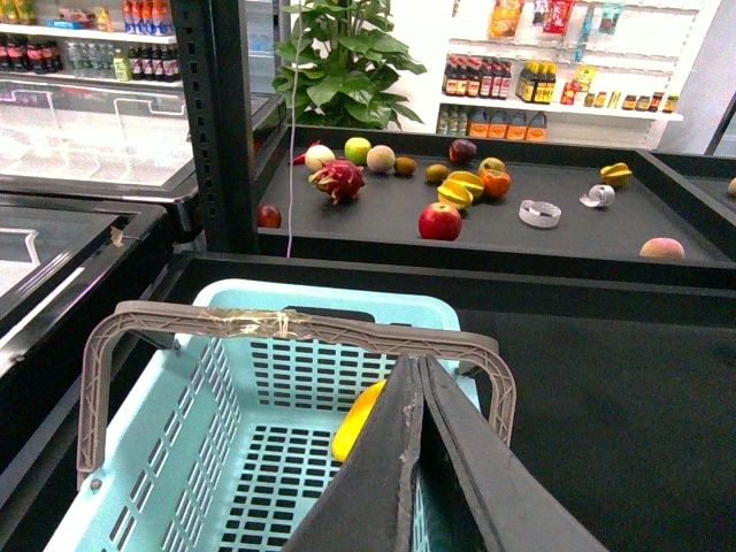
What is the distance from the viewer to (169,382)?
40.6 cm

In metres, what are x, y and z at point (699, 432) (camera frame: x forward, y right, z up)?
(0.651, 0.476, -0.216)

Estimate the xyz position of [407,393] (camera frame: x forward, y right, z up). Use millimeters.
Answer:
(84, 7, -20)

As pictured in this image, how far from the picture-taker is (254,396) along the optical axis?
23.56 inches

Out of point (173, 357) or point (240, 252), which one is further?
point (240, 252)

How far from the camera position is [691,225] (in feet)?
4.026

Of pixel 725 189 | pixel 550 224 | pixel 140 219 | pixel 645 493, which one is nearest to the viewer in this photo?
pixel 645 493

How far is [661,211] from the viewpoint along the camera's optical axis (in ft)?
4.282

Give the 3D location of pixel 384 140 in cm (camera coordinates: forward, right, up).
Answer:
(149.6, 5.6, 46.1)

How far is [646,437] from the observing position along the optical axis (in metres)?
0.638

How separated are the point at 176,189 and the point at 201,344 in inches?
17.38

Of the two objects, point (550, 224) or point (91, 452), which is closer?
point (91, 452)

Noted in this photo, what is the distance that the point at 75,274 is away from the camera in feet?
2.022

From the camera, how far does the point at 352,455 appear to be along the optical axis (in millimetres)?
69

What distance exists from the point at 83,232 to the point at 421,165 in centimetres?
102.1

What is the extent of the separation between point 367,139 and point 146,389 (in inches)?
49.78

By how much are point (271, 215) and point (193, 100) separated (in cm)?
35.6

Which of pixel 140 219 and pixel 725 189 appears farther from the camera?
pixel 725 189

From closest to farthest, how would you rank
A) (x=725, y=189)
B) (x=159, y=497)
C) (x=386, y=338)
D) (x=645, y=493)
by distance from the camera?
(x=386, y=338) → (x=159, y=497) → (x=645, y=493) → (x=725, y=189)

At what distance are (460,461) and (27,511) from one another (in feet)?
1.658

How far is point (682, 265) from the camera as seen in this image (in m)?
0.902

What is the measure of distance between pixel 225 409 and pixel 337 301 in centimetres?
18.7

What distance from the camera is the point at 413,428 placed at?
7.5cm
